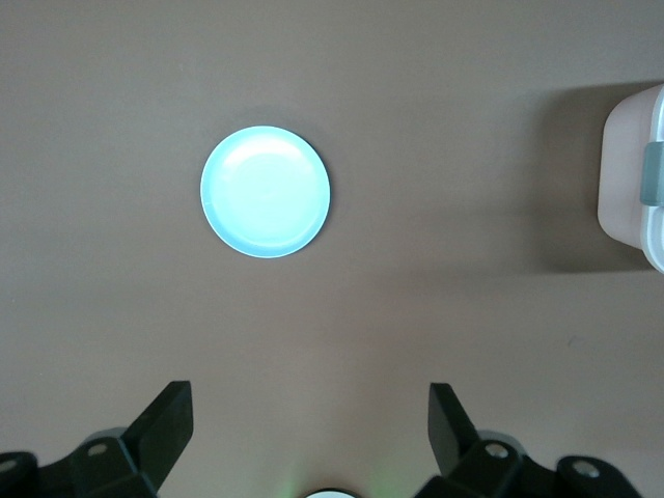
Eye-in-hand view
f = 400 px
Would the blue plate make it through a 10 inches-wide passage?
yes

